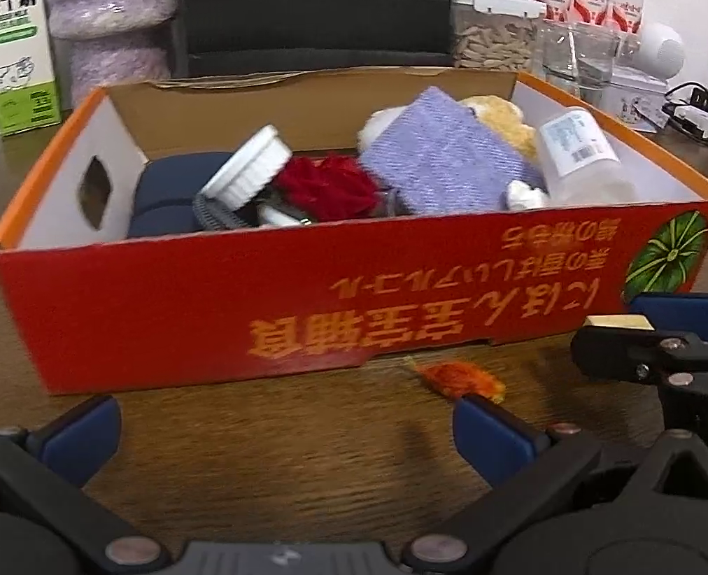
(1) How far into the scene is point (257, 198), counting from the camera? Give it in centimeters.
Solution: It's 22.1cm away.
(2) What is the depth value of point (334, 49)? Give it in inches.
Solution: The depth is 18.4in.
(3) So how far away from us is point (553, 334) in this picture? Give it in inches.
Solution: 9.2in, roughly.
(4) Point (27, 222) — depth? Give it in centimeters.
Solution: 16.9cm or so.
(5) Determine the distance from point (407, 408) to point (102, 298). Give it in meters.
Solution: That's roughly 0.119m.
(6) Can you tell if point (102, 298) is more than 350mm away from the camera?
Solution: no
